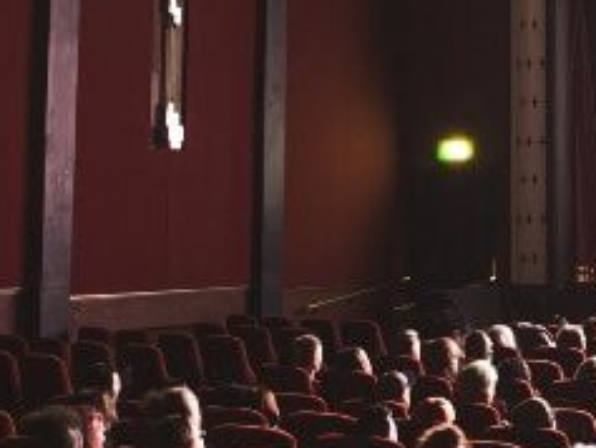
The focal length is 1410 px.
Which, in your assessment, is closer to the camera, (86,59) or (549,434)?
(549,434)

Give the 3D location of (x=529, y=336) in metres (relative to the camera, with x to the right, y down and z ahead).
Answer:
(1.77, 0.86, 10.80)

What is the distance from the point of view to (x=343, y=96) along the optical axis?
51.0 ft

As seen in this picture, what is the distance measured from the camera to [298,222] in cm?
1477

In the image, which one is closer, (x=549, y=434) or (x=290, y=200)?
(x=549, y=434)

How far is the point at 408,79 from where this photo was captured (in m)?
16.7

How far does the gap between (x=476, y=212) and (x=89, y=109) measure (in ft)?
18.5

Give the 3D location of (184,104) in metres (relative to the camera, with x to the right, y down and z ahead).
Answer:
(-1.05, -1.11, 13.11)

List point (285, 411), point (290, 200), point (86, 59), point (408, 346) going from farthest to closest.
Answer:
point (290, 200), point (86, 59), point (408, 346), point (285, 411)

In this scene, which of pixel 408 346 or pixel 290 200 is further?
pixel 290 200

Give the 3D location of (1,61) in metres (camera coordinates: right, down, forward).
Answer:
(-2.35, -1.28, 11.13)

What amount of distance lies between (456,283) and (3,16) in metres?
6.60

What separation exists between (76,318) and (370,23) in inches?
235

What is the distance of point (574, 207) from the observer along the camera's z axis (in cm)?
1593

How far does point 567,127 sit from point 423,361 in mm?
6694

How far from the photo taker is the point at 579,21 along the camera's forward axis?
16080mm

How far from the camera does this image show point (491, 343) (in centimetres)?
988

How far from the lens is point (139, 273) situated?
12562 millimetres

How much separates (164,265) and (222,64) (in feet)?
6.97

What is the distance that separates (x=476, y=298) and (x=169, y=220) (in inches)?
139

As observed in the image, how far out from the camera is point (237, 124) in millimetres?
13893

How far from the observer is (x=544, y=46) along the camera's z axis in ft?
51.0

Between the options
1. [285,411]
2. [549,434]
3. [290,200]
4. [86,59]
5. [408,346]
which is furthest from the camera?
[290,200]
